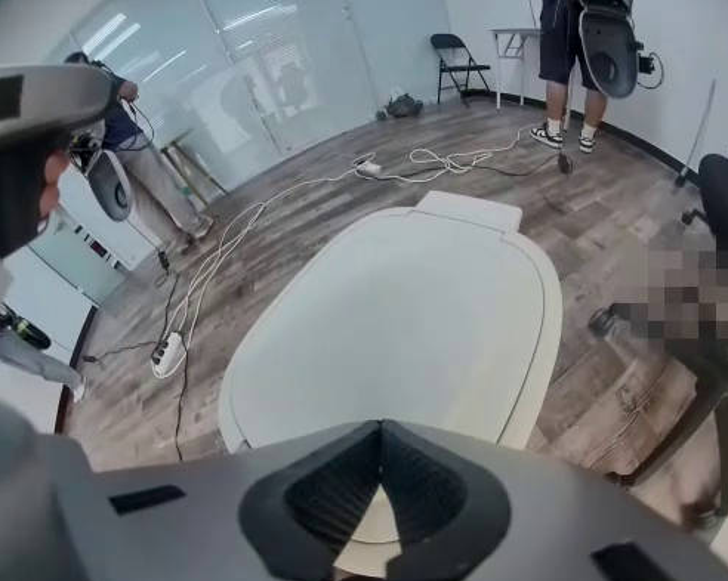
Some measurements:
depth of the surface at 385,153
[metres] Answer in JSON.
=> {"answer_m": 1.42}
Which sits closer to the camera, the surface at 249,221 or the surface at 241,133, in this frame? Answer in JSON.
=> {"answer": "surface at 249,221"}
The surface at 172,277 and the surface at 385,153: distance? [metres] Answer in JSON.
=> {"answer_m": 1.75}
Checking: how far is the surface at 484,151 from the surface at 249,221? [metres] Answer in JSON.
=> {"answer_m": 1.54}
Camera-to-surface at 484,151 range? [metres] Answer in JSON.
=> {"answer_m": 1.11}
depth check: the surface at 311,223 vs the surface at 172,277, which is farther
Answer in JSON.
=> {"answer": "surface at 172,277"}
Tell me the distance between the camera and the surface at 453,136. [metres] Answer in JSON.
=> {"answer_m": 1.34}
